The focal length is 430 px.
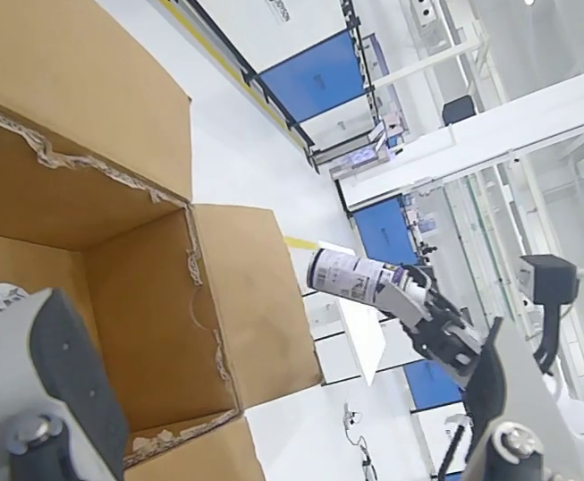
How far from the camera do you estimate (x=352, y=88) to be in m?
4.75

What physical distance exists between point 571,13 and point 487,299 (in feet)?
13.19

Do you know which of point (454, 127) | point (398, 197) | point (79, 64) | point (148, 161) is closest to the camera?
point (79, 64)

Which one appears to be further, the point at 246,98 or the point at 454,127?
the point at 454,127

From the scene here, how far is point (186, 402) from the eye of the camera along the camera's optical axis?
42.4cm

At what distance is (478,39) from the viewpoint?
5.96m

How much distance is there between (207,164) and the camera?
104.26 inches

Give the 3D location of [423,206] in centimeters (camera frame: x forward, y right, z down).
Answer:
(711.9, 214.0, -53.5)

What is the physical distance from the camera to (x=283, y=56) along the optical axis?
391.6 centimetres

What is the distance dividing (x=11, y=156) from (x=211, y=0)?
126.68 inches

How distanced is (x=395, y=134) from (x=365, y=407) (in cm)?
390.2

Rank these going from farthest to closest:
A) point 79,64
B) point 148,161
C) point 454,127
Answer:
point 454,127
point 148,161
point 79,64

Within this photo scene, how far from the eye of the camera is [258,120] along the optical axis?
158.47 inches

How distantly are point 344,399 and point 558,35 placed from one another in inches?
213.28

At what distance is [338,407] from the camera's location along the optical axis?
3431 mm

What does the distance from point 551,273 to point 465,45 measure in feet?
21.18

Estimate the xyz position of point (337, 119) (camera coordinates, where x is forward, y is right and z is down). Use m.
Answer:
(5.313, 0.543, -1.426)

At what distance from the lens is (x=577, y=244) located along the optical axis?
21.143 ft

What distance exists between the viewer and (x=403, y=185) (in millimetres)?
6139

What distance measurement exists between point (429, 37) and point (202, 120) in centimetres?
430.7

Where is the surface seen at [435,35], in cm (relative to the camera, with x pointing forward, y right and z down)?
(589.0, 184.8, -264.9)

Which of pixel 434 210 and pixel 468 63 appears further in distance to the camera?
pixel 434 210

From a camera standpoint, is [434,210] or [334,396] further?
[434,210]
